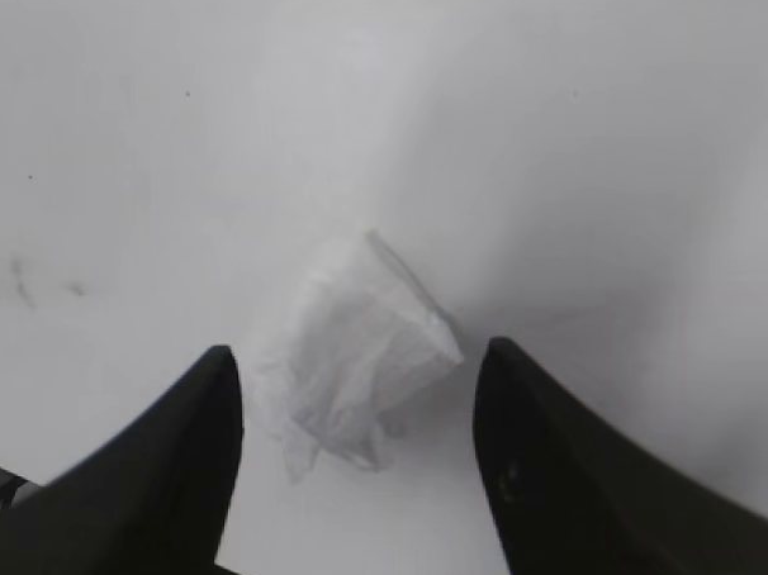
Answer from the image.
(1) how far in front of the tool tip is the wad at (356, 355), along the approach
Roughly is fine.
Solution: 55 mm
